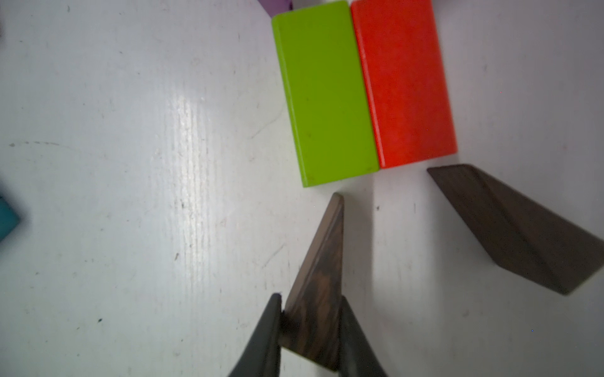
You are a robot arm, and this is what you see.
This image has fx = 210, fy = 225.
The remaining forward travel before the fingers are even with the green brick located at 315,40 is three centimetres.
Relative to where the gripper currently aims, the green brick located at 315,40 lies zero centimetres right and ten centimetres up.
